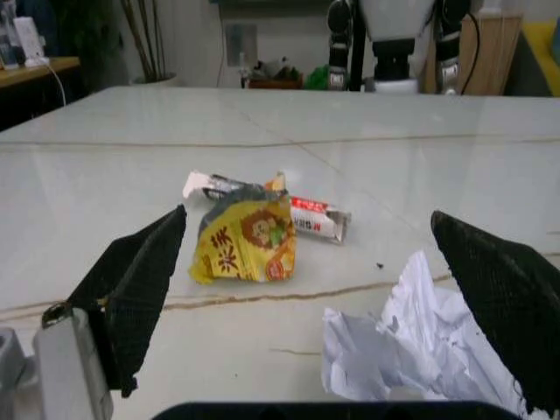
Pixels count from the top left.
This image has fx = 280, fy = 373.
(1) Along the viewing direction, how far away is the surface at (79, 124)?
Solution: 0.606 m.
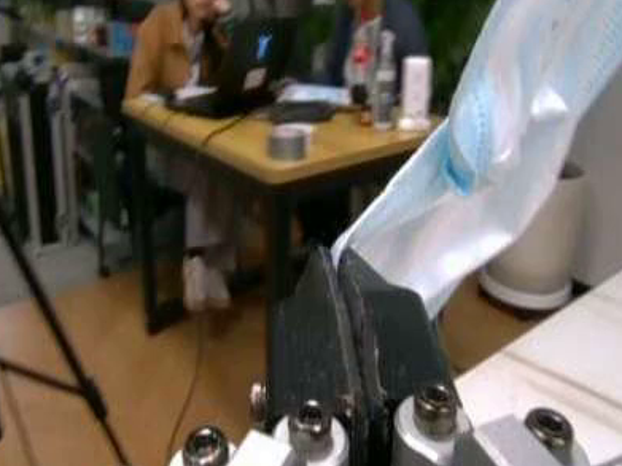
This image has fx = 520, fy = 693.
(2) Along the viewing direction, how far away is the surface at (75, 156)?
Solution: 2.751 m.
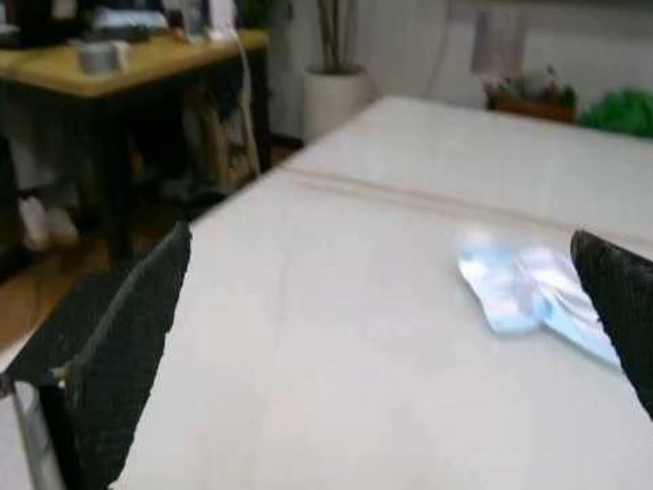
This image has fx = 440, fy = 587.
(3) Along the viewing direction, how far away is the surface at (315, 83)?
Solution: 2.249 m.
